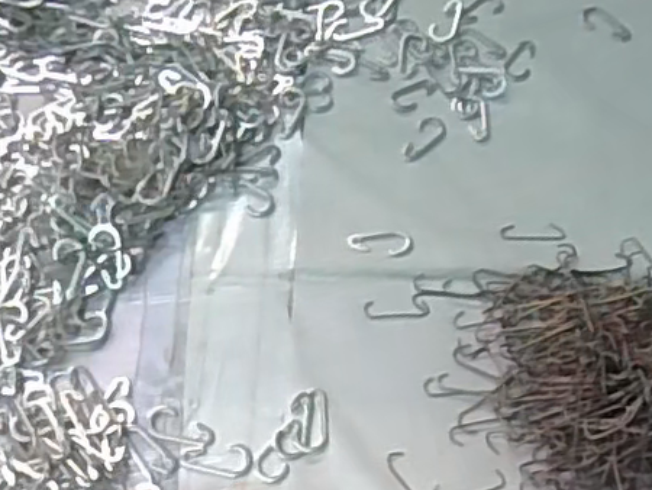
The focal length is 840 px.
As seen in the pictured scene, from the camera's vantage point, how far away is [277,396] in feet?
1.461

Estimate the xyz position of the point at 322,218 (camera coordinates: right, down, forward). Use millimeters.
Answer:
(-2, -14, 515)

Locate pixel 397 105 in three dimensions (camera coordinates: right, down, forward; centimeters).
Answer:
(4.7, -8.8, 56.8)

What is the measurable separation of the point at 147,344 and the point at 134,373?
0.062 ft

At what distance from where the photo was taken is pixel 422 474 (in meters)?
0.420

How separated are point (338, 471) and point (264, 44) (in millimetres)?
307

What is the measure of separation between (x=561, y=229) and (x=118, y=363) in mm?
268

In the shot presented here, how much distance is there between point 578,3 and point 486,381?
304 millimetres

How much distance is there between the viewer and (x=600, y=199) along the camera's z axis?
1.708 feet

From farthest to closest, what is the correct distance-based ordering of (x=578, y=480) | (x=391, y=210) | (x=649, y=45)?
(x=649, y=45), (x=391, y=210), (x=578, y=480)

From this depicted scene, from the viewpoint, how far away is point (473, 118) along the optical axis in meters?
0.559

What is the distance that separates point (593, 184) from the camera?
0.528 meters

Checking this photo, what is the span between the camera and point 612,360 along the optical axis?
412 mm

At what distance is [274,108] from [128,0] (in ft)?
0.491

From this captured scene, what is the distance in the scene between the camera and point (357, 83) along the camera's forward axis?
22.74 inches

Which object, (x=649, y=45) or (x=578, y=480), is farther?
(x=649, y=45)

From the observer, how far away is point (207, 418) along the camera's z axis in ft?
1.438

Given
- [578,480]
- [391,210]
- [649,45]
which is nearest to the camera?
[578,480]

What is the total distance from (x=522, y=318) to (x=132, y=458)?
226mm

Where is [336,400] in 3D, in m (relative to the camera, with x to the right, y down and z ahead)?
(0.006, 0.085, 0.445)

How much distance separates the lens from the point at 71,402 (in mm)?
440

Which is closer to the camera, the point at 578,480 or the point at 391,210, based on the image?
the point at 578,480
